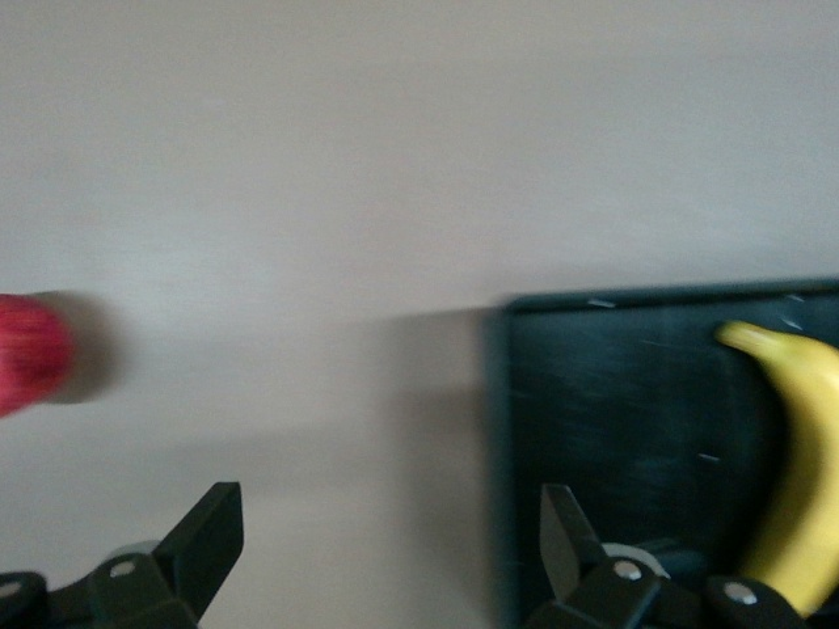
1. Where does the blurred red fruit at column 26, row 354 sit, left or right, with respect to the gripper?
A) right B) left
B
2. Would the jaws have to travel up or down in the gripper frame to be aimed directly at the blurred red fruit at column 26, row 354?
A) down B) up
B
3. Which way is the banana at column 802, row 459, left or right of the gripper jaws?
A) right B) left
A
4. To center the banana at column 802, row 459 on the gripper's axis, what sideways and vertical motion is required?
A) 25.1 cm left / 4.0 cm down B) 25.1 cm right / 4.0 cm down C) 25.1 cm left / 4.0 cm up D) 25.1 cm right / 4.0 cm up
B
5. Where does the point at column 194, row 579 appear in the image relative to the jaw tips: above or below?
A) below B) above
A
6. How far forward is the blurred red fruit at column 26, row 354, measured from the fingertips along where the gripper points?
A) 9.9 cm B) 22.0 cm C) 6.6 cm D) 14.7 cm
A
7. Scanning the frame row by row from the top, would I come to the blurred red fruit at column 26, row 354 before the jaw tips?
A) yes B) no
A
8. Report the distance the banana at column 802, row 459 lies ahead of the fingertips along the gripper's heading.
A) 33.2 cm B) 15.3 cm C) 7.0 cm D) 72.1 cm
B
